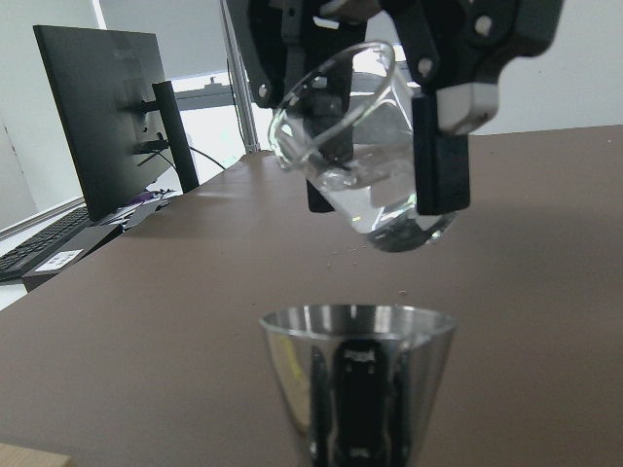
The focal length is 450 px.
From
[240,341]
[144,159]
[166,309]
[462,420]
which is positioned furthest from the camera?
[144,159]

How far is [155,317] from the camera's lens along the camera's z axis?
511 millimetres

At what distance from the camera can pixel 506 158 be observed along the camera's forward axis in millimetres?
899

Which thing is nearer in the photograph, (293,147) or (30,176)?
(293,147)

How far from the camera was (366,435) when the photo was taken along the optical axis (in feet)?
0.529

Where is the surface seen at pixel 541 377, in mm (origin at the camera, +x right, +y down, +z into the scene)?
(175, 107, 344)

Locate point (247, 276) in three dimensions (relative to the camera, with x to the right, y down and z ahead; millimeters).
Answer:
(-82, 52, 574)

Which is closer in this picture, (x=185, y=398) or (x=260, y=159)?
(x=185, y=398)

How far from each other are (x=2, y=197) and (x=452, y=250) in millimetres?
2210

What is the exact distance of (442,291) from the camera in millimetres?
477

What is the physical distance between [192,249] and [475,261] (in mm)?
406

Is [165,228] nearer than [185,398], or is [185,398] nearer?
[185,398]

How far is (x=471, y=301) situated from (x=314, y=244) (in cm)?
24.8

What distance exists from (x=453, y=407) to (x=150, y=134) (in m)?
0.915

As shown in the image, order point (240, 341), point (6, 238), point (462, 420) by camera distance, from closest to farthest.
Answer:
point (462, 420) → point (240, 341) → point (6, 238)

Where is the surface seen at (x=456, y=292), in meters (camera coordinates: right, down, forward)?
(0.150, 0.059, 0.471)

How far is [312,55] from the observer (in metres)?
0.182

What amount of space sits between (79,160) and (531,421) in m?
0.730

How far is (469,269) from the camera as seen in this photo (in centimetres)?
51.2

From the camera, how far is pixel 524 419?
30.9 centimetres

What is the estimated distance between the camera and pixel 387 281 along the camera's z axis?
1.681 ft

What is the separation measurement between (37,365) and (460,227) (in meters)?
0.530

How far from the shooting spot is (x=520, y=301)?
1.443 ft
